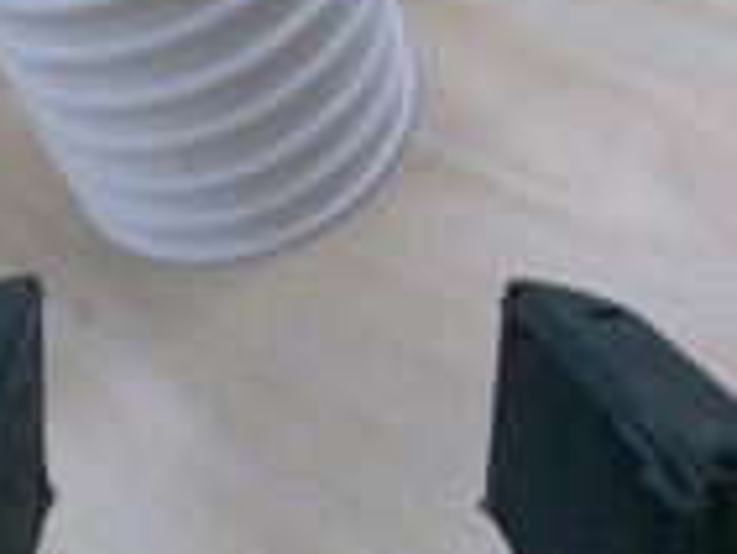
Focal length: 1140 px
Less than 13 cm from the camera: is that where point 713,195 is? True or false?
false
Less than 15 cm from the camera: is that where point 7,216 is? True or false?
false
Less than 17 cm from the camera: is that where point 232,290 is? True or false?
false
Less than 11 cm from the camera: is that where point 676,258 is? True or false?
false
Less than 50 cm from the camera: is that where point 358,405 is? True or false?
true
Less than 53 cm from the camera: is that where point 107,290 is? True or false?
true
